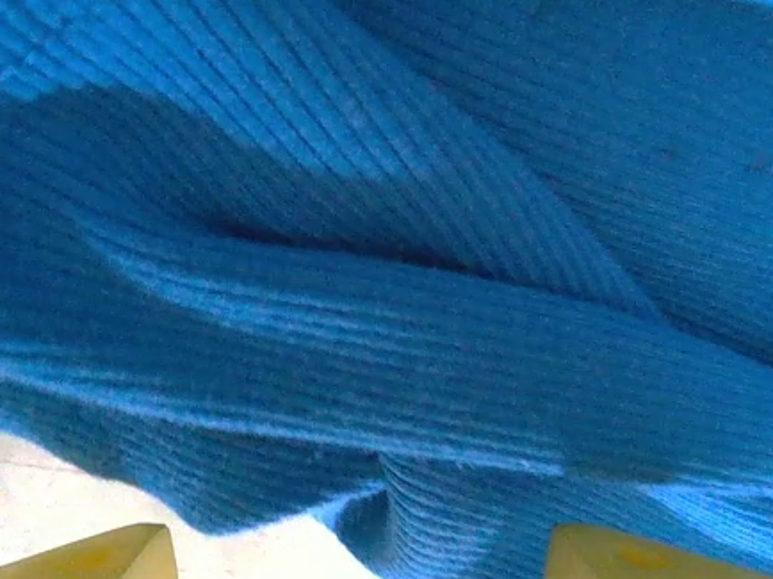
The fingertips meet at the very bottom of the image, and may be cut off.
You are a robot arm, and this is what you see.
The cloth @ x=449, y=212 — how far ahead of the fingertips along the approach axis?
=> 0.2 in
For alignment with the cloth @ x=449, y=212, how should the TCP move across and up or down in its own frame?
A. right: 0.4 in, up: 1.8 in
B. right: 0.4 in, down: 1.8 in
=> A
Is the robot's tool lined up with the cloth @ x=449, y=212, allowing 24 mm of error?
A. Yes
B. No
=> B
